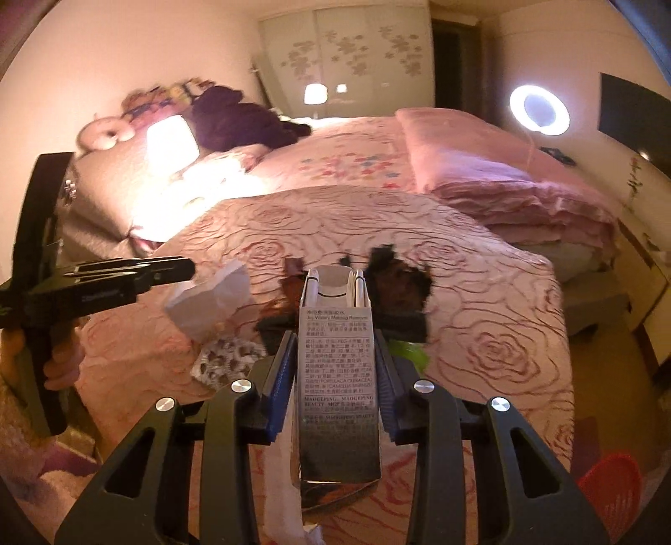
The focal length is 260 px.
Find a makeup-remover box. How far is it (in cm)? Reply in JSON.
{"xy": [337, 377], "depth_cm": 9.4}
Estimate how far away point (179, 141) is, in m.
0.684
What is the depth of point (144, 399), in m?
0.184
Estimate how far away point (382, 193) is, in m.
0.481
